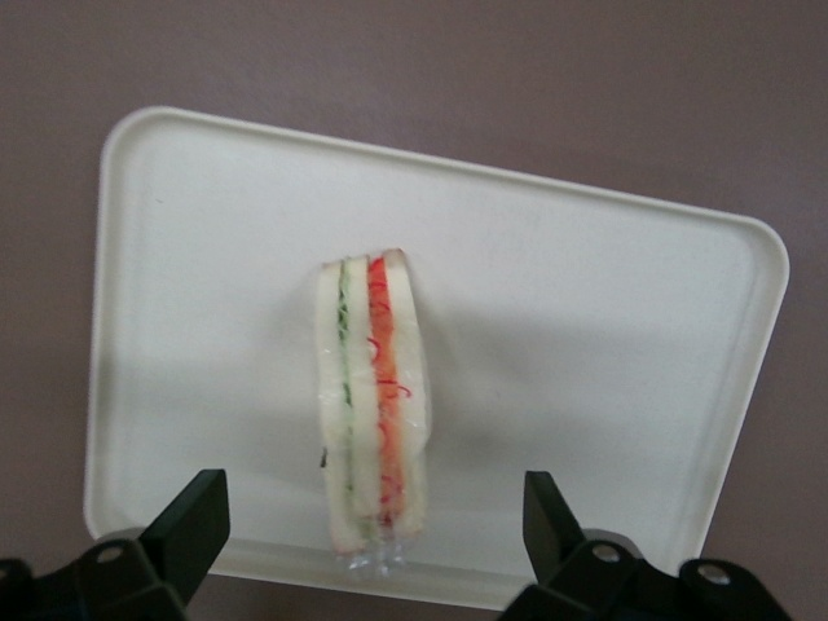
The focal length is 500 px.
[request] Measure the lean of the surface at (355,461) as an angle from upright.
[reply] 79 deg
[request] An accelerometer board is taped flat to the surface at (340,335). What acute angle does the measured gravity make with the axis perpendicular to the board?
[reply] 42 deg
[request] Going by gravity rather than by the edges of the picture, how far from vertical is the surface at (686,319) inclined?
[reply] 90 deg
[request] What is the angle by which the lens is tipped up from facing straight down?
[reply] 10 deg
